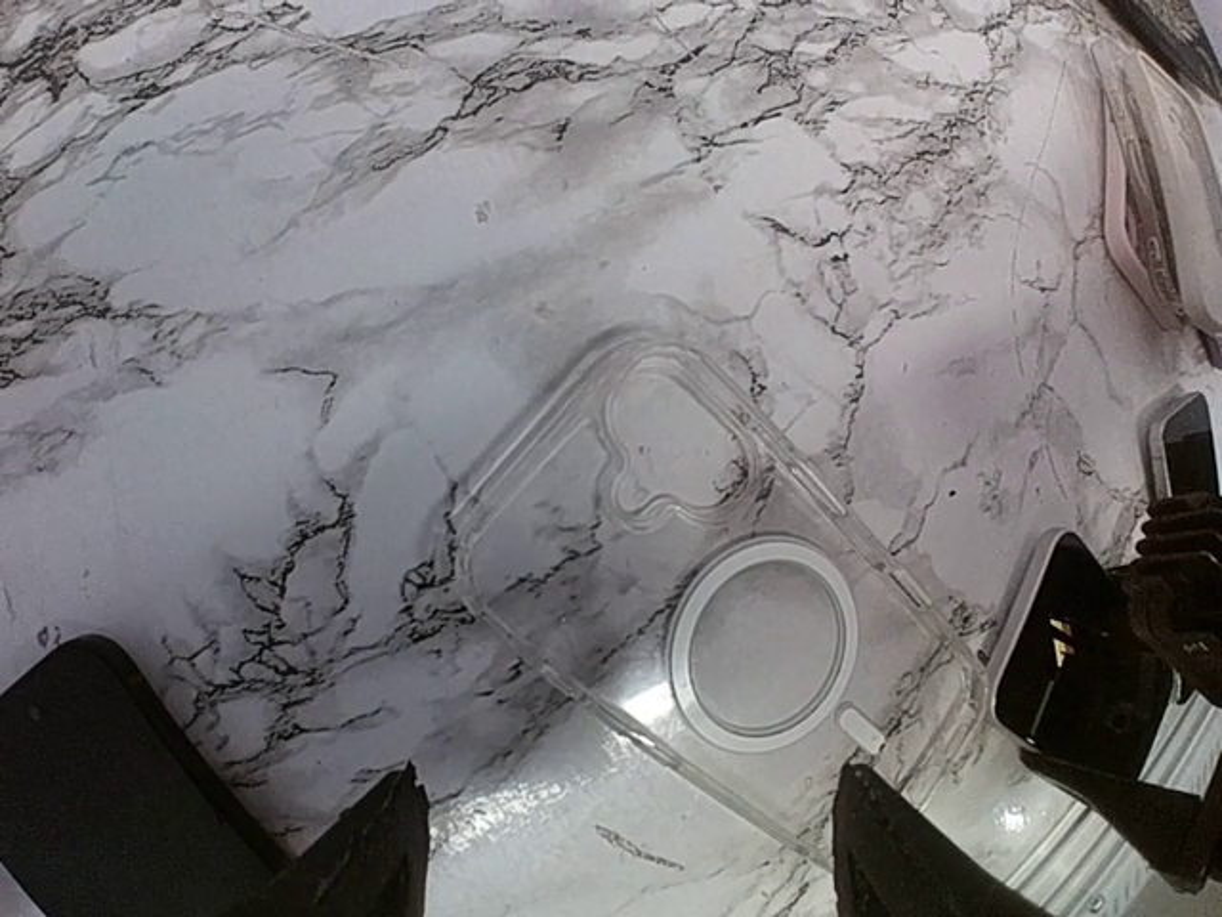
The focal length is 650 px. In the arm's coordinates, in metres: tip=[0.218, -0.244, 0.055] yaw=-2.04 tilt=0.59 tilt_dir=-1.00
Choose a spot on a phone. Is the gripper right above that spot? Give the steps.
Phone: at (1079, 686)
Where the gripper would land: (560, 720)
Offset right in the image ≈ 0.182 m
Offset up in the image ≈ -0.020 m (measured parallel to the ground, though from here the point appears above the landing spot)
Image right, in the arm's axes = (cos(yaw), sin(yaw)) = (cos(-2.04), sin(-2.04)) = (-0.452, -0.892)
Image up, in the arm's axes = (-sin(yaw), cos(yaw)) = (0.892, -0.452)
Move = offset right × image right + offset up × image up = 0.182 × (-0.452, -0.892) + (-0.020) × (0.892, -0.452) = (-0.100, -0.153) m
Goal = tip + move = (0.218, -0.244) + (-0.100, -0.153) = (0.118, -0.397) m
Distance to move = √((-0.100)² + (-0.153)²) = 0.183 m
Lined up (within 0.02 m)? 0.183 ≥ 0.02, so no
